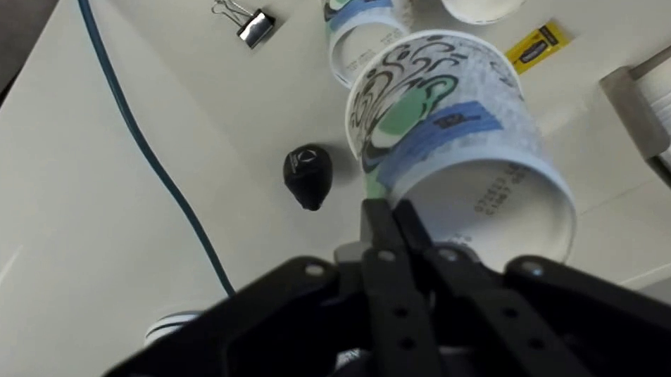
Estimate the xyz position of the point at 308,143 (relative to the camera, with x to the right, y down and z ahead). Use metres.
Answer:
(-0.031, -0.051, 0.580)

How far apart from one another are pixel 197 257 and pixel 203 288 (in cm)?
8.4

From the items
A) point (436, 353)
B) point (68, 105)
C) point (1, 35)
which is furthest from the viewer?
point (1, 35)

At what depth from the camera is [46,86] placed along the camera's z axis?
1.729 feet

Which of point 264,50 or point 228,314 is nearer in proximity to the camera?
point 228,314

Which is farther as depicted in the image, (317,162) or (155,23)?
(317,162)

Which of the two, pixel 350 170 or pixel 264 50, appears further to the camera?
pixel 350 170

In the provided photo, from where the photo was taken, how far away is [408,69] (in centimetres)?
20.5

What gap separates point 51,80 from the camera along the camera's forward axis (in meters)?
0.521

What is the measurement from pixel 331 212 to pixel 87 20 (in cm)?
36.2

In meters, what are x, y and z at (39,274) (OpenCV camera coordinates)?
(-0.472, 0.138, 0.799)

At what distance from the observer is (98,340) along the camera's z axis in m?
0.958

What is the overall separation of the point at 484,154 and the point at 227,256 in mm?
625

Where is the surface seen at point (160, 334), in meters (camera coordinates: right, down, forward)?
(-0.303, 0.252, 0.881)

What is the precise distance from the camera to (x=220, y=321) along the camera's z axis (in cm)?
10.1

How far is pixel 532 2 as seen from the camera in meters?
0.455

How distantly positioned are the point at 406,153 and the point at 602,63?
0.408 metres

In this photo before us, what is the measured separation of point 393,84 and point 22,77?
47.7cm

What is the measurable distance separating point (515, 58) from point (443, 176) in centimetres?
36.2

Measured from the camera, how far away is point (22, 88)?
20.89 inches

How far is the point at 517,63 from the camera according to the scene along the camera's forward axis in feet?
1.606

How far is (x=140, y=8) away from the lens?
1.508 ft

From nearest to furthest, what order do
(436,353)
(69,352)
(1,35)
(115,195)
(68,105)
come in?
(436,353) < (68,105) < (115,195) < (69,352) < (1,35)
